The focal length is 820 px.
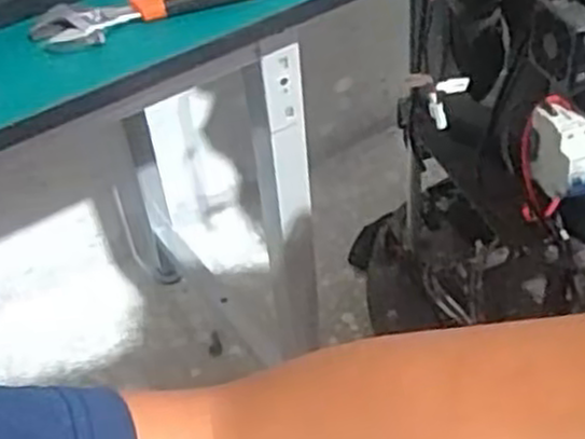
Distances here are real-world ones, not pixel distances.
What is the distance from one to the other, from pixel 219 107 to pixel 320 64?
0.207 meters

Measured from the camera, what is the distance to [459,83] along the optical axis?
0.804 metres

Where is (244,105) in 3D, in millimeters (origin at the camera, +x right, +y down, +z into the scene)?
(-80, -189, 1363)

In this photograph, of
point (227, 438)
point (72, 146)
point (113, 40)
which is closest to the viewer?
point (227, 438)

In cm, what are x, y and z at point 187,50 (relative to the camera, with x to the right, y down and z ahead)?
(-7.2, -11.6, 56.7)

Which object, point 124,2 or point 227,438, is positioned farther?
point 124,2

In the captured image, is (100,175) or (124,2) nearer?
(124,2)

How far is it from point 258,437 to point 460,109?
68.8 cm

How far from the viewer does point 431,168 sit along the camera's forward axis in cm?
124.5

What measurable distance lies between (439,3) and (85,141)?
0.605 m

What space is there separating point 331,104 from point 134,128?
17.46 inches

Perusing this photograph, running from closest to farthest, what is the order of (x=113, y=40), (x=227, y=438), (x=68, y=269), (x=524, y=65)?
1. (x=227, y=438)
2. (x=113, y=40)
3. (x=524, y=65)
4. (x=68, y=269)

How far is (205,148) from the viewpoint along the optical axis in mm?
1438

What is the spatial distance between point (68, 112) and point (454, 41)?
1.516 ft

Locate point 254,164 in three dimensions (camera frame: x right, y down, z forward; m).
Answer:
(-0.068, -0.099, 1.474)

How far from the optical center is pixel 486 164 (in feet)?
3.142

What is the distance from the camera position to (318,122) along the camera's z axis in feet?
4.930

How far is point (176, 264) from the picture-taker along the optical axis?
1.415 metres

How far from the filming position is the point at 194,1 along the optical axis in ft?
1.973

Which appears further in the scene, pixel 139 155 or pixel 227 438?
pixel 139 155

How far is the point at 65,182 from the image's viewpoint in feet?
4.198

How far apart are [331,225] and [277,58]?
2.795 feet

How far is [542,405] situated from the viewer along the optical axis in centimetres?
24.5
